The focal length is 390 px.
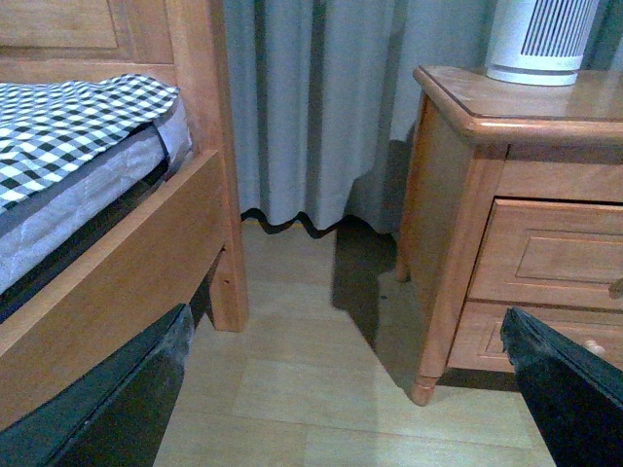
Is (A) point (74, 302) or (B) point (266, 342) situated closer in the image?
(A) point (74, 302)

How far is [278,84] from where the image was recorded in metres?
0.883

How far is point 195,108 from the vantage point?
528mm

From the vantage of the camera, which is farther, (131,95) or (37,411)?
(131,95)

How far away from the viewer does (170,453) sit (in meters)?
0.576

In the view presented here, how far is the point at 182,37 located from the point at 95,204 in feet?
0.851

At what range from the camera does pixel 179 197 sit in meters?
0.453

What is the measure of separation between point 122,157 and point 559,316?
0.563m

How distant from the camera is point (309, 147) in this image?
3.286 ft

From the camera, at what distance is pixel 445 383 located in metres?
0.683

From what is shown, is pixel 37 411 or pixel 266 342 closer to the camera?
pixel 37 411

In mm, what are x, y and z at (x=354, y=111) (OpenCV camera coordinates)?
(105, -308, 936)

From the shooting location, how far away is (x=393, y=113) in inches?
35.41

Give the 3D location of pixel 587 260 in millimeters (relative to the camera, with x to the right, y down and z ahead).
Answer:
(327, 25, 455)

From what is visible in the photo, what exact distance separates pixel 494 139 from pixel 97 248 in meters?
0.391

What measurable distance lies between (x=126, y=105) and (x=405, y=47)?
614mm

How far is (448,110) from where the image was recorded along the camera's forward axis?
1.511 ft
